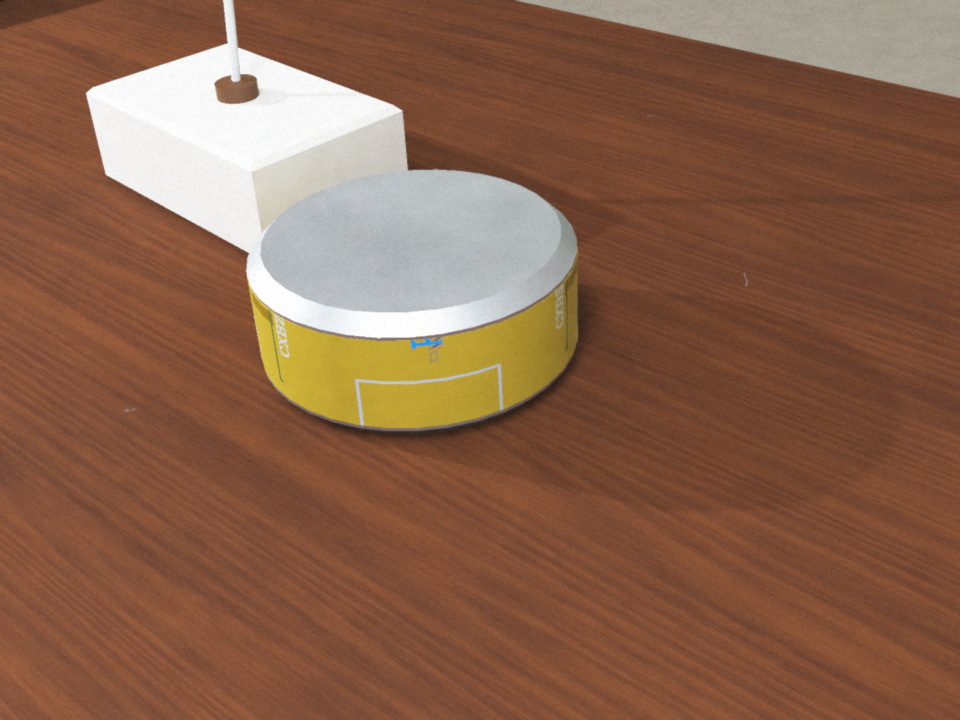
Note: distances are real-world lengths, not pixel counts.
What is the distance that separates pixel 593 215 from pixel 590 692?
195 mm

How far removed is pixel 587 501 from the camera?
0.895ft

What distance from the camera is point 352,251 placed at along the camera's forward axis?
0.303m

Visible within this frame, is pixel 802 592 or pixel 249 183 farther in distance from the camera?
pixel 249 183

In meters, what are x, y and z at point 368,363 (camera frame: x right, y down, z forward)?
(-0.026, 0.001, 0.281)

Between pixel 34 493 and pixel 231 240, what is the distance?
120mm

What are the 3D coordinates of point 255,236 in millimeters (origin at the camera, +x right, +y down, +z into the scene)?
(-68, -38, 367)

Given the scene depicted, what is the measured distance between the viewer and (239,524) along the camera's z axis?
272mm

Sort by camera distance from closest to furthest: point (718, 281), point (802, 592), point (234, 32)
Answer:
point (802, 592) → point (718, 281) → point (234, 32)

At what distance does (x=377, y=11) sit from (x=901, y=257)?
1.011 ft

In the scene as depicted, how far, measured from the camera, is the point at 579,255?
1.205 ft

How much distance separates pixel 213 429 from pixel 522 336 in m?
0.082

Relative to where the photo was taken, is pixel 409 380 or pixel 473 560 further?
pixel 409 380

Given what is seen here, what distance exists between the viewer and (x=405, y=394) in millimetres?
285

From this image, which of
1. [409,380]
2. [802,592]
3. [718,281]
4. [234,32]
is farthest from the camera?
[234,32]

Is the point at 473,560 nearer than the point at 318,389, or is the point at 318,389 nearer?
the point at 473,560

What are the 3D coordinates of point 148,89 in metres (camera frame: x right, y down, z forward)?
(-0.112, -0.091, 0.406)

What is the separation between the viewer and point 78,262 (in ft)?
1.244

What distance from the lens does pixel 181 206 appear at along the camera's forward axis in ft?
1.297

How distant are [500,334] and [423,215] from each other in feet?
0.167

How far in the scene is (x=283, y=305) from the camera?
28.8cm

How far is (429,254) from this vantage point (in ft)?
0.983

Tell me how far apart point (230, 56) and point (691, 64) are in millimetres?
198
